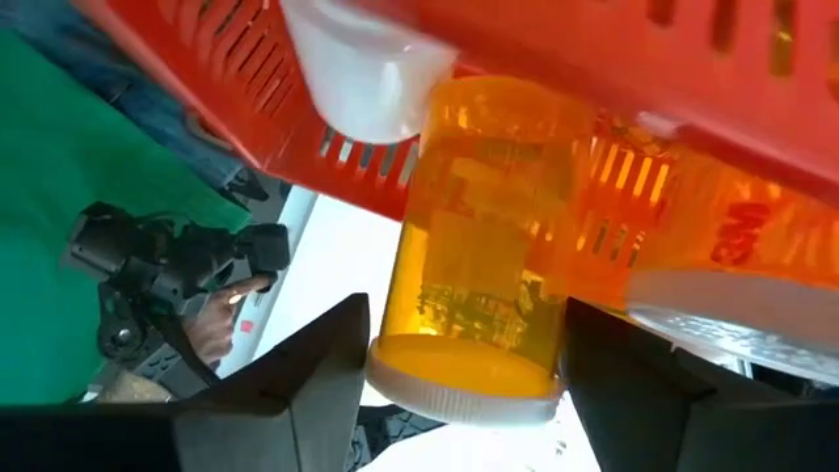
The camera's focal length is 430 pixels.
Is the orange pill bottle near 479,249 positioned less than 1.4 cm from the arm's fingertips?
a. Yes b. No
b
